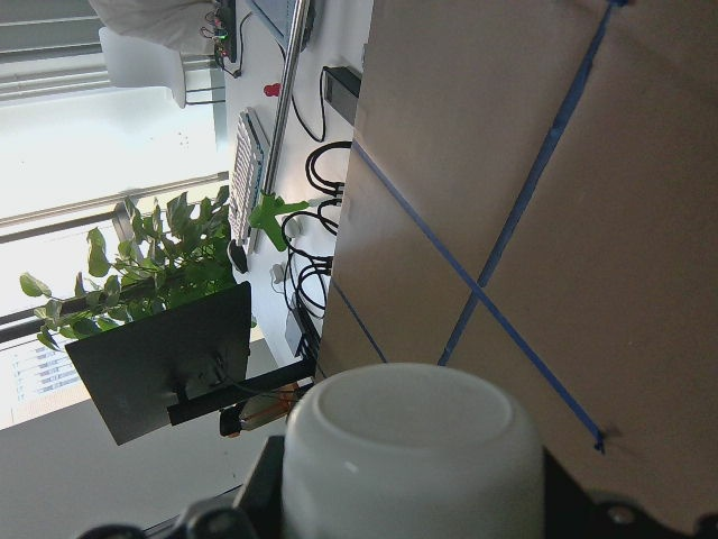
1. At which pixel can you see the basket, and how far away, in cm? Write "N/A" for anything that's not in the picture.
N/A
2. Depth estimate for the spot at pixel x=136, y=321, please. [cm] Number only.
87
3. What's the distance between the spot at pixel x=291, y=76 and the spot at pixel x=509, y=170? [cm] Number only.
44
4. Does this frame include the cup? True or false?
true
